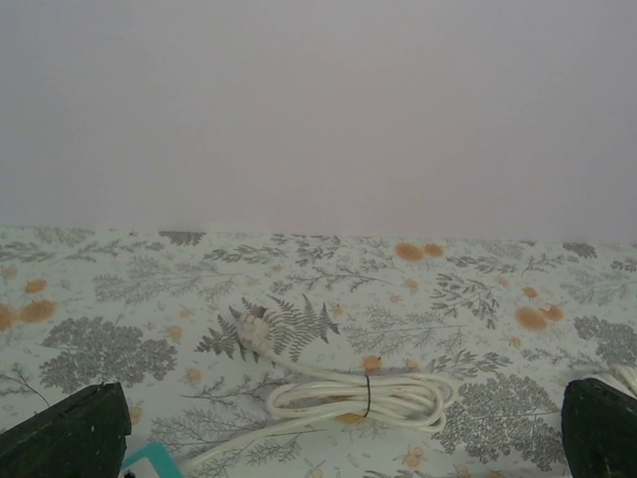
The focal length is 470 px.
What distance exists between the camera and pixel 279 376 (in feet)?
1.530

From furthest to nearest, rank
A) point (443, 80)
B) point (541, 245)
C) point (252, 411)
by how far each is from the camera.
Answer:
point (541, 245), point (443, 80), point (252, 411)

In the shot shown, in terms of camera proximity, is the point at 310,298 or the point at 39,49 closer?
the point at 39,49

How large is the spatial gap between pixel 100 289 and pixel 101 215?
4.42 inches

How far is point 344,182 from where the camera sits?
1.979 ft

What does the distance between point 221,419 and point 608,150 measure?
1.977ft

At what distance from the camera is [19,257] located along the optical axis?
21.24 inches

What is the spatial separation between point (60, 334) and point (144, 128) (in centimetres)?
23.3

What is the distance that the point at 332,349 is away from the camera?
501 mm

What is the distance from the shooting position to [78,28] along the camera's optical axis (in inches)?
17.59

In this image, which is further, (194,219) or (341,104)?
(194,219)

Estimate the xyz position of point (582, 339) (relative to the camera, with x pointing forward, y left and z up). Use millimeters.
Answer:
(567, -330, -126)

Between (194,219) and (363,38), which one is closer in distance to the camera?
(363,38)

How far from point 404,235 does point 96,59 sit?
1.450 ft

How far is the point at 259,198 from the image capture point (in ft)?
1.970

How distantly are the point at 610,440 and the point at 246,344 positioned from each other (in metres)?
0.424

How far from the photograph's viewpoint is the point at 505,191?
65.0 cm

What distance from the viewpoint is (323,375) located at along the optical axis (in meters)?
0.451

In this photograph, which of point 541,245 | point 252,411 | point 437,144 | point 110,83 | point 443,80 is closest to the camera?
point 252,411

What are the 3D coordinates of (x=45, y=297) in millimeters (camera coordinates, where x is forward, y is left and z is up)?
(501, 290, -62)

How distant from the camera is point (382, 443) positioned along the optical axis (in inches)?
16.74

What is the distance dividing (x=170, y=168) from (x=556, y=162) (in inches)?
20.08

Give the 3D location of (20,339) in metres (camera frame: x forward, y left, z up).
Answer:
(0.455, 0.287, -0.098)
